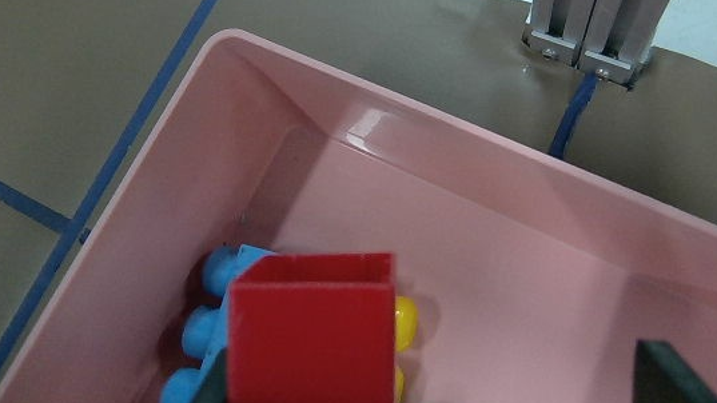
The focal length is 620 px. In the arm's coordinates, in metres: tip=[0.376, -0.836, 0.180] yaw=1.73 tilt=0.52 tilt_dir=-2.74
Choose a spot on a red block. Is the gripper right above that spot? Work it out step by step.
Red block: at (310, 316)
Spot straight below the gripper: (469, 372)
Error right in the picture ≈ -0.021 m
Error up in the picture ≈ 0.006 m
Picture right, in the arm's axes = (cos(yaw), sin(yaw)) = (cos(1.73), sin(1.73)) = (-0.159, 0.987)
Picture up, in the arm's axes = (-sin(yaw), cos(yaw)) = (-0.987, -0.159)
Move = error right * picture right + error up * picture up = -0.021 * (-0.159, 0.987) + 0.006 * (-0.987, -0.159) = (-0.003, -0.022) m
Target = tip + move = (0.376, -0.836) + (-0.003, -0.022) = (0.373, -0.858) m
Length of the move = sqrt((-0.003)^2 + (-0.022)^2) = 0.022 m
Lined up (within 0.02 m)? 0.022 >= 0.02, so no
